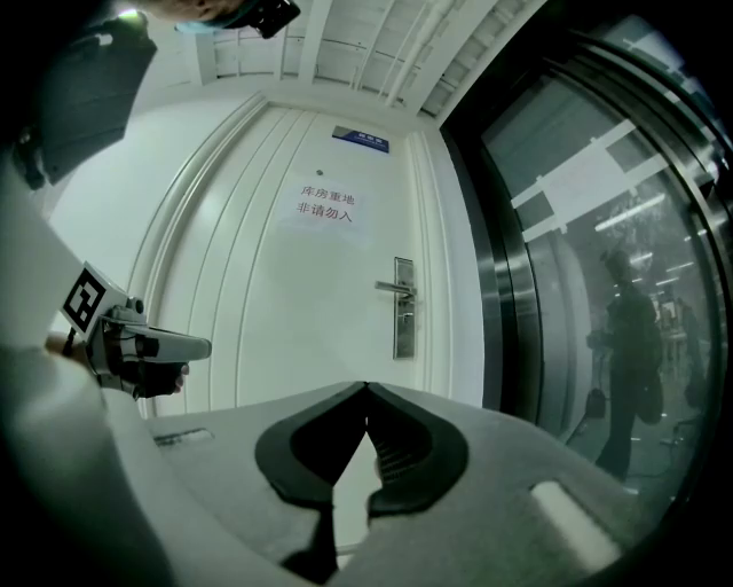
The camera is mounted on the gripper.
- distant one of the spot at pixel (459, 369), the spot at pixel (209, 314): the spot at pixel (459, 369)
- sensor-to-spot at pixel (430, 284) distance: 556 millimeters
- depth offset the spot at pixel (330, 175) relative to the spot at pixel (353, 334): 90 millimeters
